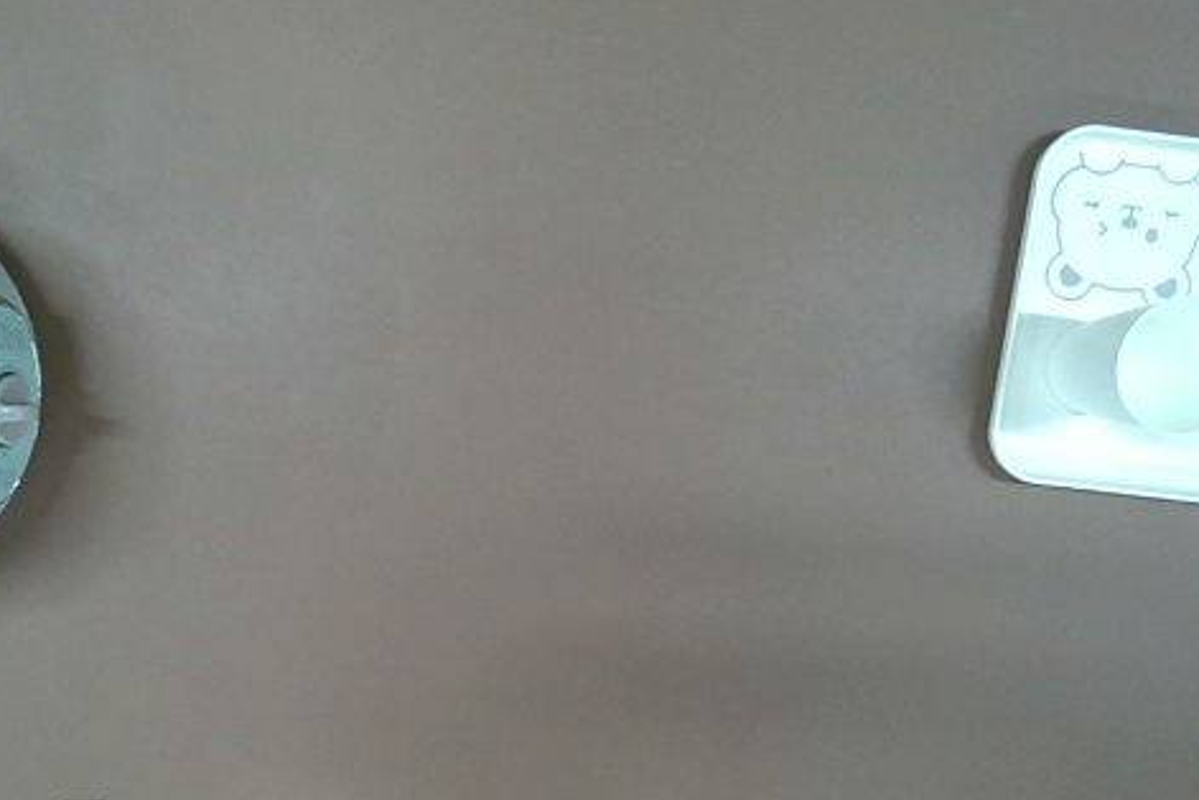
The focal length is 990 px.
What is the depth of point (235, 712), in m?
0.644
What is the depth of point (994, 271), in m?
0.615
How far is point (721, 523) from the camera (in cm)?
63.2
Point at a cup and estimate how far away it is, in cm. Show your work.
Pixel: (1172, 368)
Endpoints: (1153, 307), (1153, 431)
Span in pixels = 431 - 307 = 124 px
Physical span: about 6.8 cm
Depth = focal length * physical span / span in pixels = 990 * 6.8 / 124 = 54.3 cm
